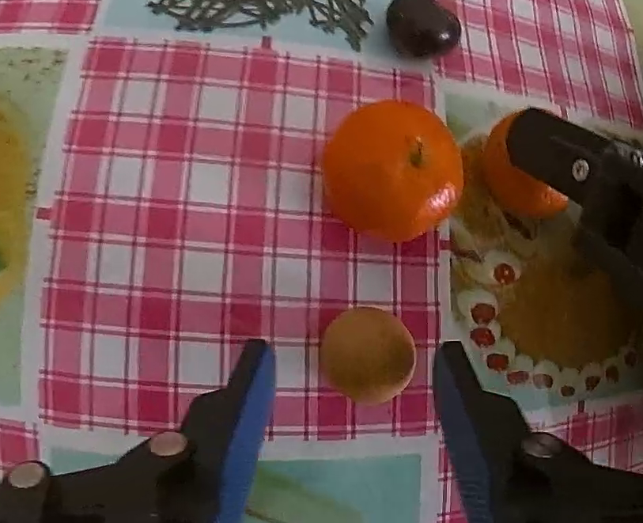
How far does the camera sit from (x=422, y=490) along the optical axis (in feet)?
0.477

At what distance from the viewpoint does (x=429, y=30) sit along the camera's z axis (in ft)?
0.490

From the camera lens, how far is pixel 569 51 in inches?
7.45

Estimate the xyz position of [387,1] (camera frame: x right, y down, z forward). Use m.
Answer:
(0.025, -0.101, 0.169)

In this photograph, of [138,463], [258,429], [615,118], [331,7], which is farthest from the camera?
[615,118]

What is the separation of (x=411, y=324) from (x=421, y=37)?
0.316 ft

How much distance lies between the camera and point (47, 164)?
133 millimetres

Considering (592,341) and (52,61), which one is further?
(592,341)

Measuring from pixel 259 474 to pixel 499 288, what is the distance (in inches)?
3.98

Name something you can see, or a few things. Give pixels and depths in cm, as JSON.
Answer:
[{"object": "dark plum", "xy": [423, 24], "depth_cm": 14.9}, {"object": "orange", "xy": [392, 169], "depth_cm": 12.3}, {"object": "checked tablecloth", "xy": [151, 181], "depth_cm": 14.0}, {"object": "small round brown fruit", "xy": [368, 355], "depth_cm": 12.7}]

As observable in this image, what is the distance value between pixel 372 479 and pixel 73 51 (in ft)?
0.562

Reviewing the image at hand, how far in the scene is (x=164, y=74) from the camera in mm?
145

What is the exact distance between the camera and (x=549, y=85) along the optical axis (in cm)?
18.2

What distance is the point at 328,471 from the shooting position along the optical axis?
0.140m

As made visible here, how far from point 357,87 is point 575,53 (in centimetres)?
11.7

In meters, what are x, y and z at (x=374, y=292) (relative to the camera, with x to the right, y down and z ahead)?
(0.017, 0.010, 0.152)

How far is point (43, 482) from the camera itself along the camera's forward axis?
65mm

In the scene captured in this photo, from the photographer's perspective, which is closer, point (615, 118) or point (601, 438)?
point (601, 438)
